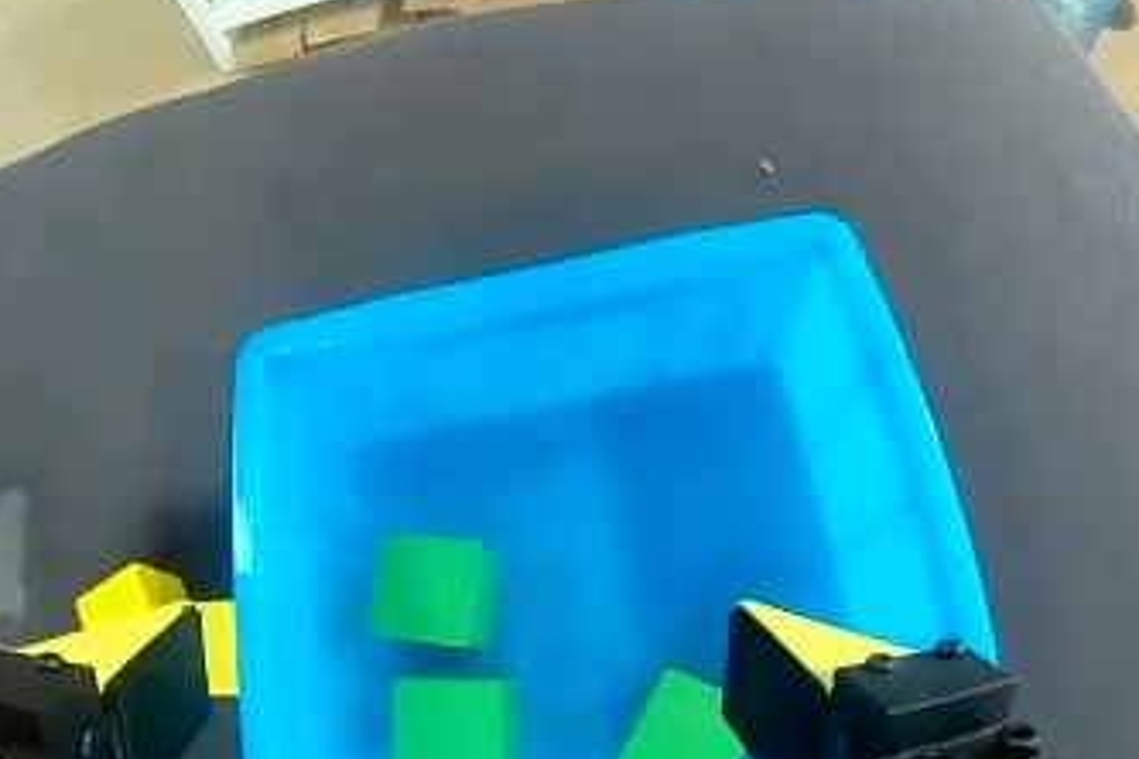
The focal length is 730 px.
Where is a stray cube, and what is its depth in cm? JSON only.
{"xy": [436, 593], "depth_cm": 18.9}
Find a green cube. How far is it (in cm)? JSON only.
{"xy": [685, 747], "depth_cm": 15.8}
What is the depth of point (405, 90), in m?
0.32
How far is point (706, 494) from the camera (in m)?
0.21
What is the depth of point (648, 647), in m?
0.20
